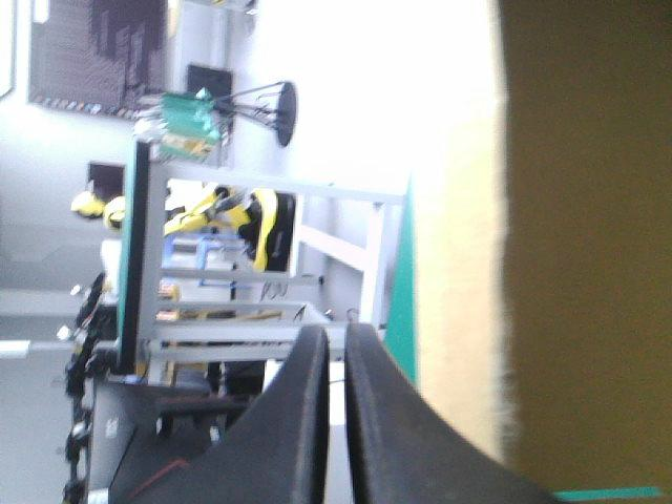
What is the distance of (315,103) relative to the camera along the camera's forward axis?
3.031 m

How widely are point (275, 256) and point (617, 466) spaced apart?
294.3 cm

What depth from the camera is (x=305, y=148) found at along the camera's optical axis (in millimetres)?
3125

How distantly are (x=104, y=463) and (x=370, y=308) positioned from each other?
2.661ft

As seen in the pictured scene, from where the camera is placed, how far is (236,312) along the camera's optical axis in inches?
119.31

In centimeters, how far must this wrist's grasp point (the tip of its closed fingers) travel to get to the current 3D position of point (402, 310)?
49.9

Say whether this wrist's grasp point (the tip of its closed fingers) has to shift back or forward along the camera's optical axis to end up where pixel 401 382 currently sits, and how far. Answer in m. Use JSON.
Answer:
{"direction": "back", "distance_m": 0.030}

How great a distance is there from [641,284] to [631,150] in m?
0.088

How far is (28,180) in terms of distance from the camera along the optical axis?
4433 mm

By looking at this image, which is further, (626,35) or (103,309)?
(103,309)

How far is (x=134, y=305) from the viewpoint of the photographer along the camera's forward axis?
1584 mm

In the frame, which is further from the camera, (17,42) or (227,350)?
(17,42)

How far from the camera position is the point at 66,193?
453.1 centimetres

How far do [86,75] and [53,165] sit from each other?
2.866 ft

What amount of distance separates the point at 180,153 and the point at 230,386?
198.2 cm

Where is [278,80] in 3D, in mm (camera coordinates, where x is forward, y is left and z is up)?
(3830, 389, 1074)

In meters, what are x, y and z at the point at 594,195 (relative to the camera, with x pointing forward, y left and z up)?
(0.358, -0.180, 0.021)

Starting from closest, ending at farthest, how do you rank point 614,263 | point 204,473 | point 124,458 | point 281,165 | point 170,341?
point 204,473
point 614,263
point 124,458
point 170,341
point 281,165

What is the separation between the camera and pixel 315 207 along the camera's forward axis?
2812 mm

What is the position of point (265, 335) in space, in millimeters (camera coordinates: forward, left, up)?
(1793, 229, -379)

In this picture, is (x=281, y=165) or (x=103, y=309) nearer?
(x=103, y=309)

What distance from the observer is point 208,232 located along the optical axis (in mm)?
3709

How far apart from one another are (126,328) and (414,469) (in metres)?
1.661

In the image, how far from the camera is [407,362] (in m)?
0.584

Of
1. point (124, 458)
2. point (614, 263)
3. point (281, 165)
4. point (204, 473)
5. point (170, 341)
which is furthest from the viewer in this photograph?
point (281, 165)

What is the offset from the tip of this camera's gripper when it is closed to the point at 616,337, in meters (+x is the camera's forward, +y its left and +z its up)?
(0.221, -0.184, -0.041)

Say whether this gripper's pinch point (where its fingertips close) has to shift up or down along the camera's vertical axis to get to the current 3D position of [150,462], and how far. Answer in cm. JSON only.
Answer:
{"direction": "down", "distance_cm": 53.4}
